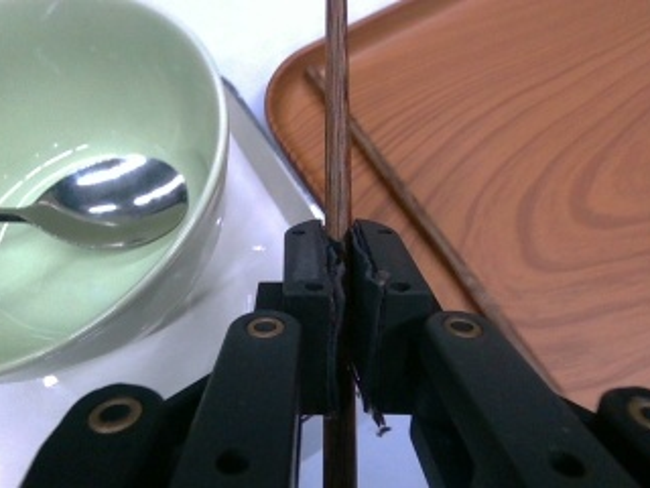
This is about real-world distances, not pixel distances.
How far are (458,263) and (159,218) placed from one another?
107mm

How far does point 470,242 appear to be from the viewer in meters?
0.165

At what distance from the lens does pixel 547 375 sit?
147 millimetres

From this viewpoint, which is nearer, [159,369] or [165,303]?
[165,303]

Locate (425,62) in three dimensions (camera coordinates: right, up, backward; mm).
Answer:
(45, 81, -200)

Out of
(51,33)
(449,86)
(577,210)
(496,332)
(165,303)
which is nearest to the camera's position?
(496,332)

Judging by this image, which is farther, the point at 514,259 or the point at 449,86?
the point at 449,86

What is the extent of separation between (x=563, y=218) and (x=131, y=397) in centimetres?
16.2

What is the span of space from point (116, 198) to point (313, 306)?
10.1 cm

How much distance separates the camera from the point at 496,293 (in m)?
0.158

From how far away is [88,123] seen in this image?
16.0cm

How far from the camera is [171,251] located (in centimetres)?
9.4

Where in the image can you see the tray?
(577, 153)

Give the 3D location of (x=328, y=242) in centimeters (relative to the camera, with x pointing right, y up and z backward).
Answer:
(0.1, 0.0, -10.0)

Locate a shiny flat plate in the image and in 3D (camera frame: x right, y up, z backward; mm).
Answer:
(252, 204), at (-29, 16, -173)

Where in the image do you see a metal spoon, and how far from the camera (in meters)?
(100, 200), 0.144 meters

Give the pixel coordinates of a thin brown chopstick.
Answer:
(336,123)

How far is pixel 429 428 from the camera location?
75 mm

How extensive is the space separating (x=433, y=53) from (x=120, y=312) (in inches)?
6.89

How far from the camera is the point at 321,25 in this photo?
0.700 feet

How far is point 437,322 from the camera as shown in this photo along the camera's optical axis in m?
0.074
